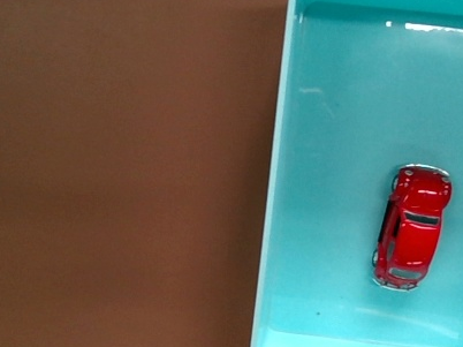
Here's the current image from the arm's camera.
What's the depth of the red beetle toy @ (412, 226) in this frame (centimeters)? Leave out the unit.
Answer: 36.2
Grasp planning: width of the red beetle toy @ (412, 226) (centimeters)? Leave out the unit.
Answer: 4.8
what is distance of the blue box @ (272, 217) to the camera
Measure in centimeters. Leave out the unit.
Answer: 31.8
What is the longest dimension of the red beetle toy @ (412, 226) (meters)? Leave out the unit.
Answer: 0.108
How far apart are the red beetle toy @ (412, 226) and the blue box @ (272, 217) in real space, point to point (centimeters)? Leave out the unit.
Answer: 12.4
